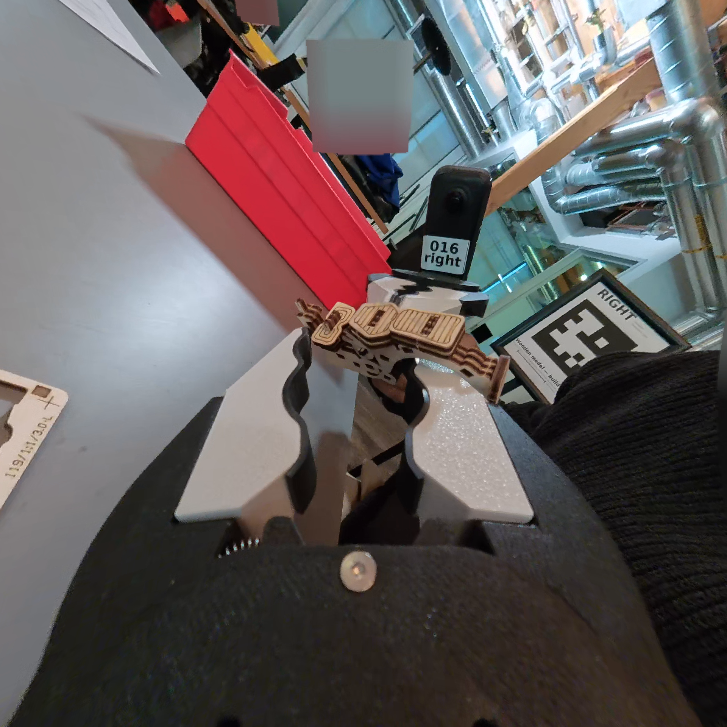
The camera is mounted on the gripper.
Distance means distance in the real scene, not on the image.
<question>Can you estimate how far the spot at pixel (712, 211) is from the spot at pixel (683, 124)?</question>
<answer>1.9 feet</answer>
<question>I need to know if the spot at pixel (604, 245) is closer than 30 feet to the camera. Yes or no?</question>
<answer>Yes</answer>
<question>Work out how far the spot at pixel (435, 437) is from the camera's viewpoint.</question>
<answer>0.3 feet</answer>
